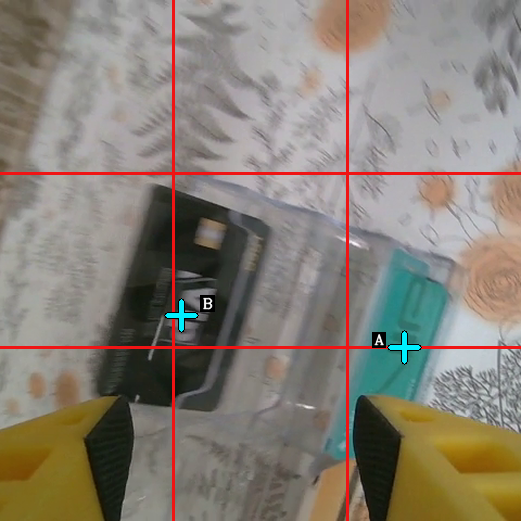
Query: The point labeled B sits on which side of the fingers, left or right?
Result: Left.
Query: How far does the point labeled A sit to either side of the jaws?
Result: 75 millimeters to the right.
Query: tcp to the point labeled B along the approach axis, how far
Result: About 77 millimeters.
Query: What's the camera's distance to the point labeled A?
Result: About 190 millimeters.
